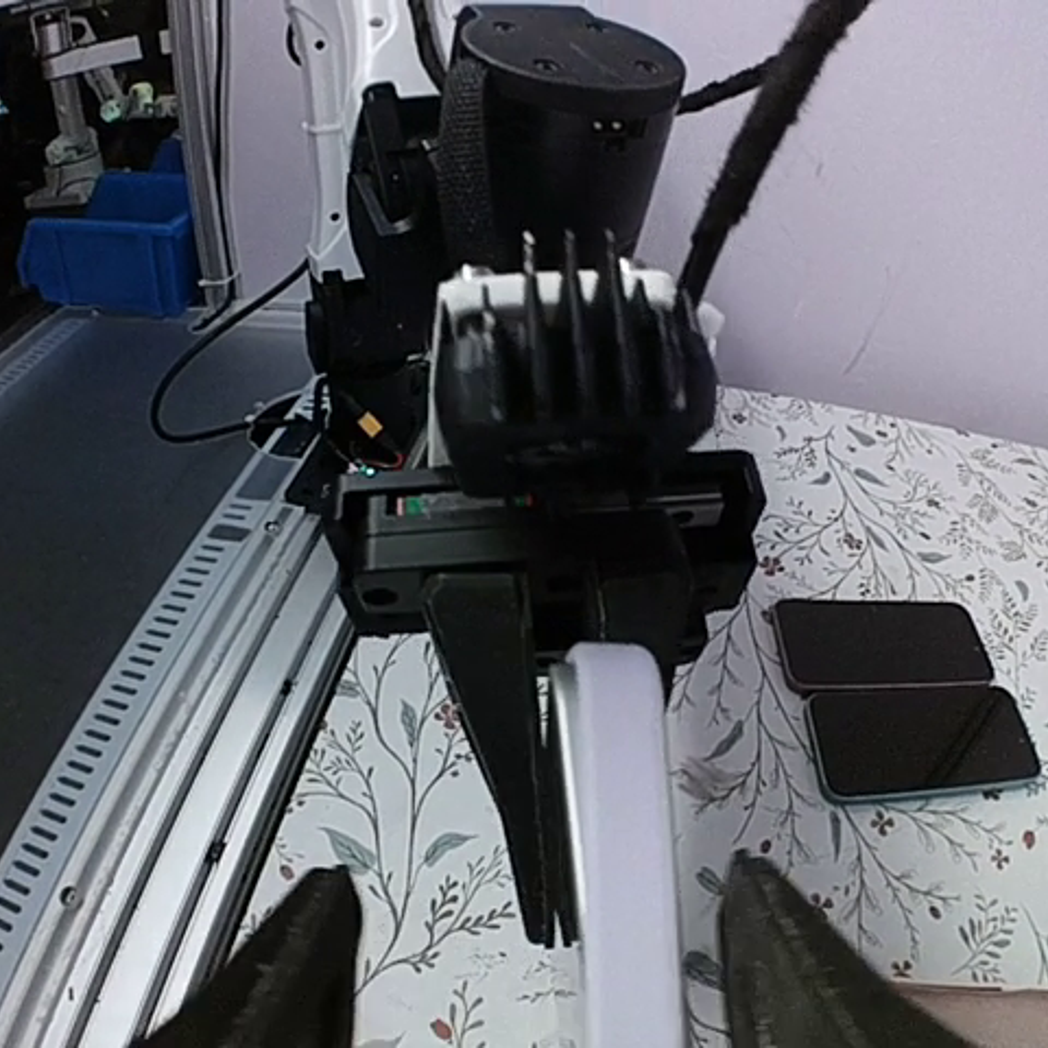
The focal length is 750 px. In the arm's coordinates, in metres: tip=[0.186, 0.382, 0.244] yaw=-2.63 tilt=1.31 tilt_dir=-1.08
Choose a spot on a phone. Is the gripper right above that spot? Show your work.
Phone: pixel (841, 645)
Where the gripper would land: (537, 899)
Gap right in the picture ~ 0.205 m
Gap up in the picture ~ 0.235 m
Picture right, in the arm's axes = (cos(yaw), sin(yaw)) = (cos(-2.63), sin(-2.63)) = (-0.872, -0.490)
Picture up, in the arm's axes = (-sin(yaw), cos(yaw)) = (0.490, -0.872)
Move = gap right * picture right + gap up * picture up = 0.205 * (-0.872, -0.490) + 0.235 * (0.490, -0.872) = (-0.064, -0.305) m
Target = tip + move = (0.186, 0.382) + (-0.064, -0.305) = (0.122, 0.077) m
Distance to move = sqrt((-0.064)**2 + (-0.305)**2) = 0.312 m
Lined up (within 0.02 m)? 0.312 >= 0.02, so no
